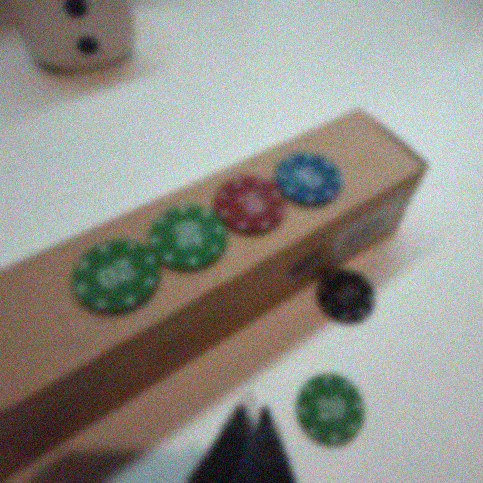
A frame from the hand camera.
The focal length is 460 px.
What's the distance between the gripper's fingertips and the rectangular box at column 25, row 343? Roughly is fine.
15 centimetres.
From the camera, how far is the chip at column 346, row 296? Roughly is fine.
30 centimetres.
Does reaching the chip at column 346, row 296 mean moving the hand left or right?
Right.
